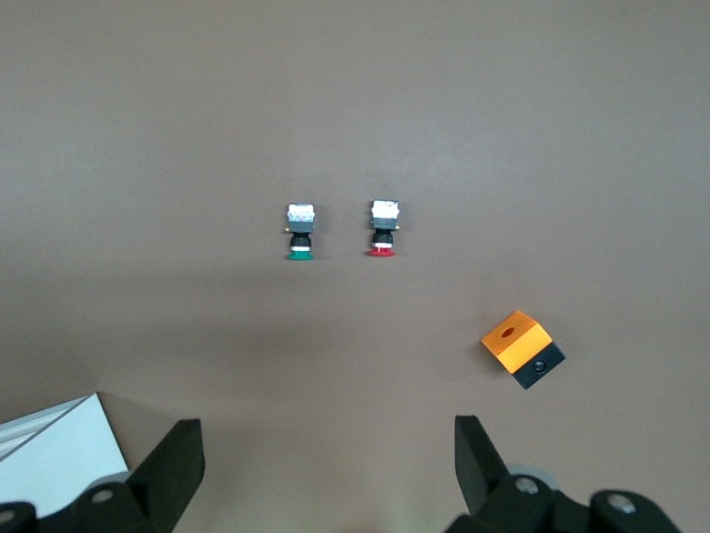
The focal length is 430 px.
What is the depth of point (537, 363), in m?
0.57
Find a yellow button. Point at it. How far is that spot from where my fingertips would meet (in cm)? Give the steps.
Where the fingertips would meet: at (329, 424), depth: about 16.4 cm
Yellow button: at (518, 338), depth: about 56.7 cm
Forward = object depth - fingertip depth = 56.7 - 16.4 = 40.3 cm
Right of the fingertips: about 22.4 cm
Down from the fingertips: about 3.3 cm
Distance = sqrt(forward^2 + right^2 + down^2) = sqrt(40.3^2 + 22.4^2 + 3.3^2) = 46.2 cm
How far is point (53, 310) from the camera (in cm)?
63.0
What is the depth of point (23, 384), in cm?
64.6
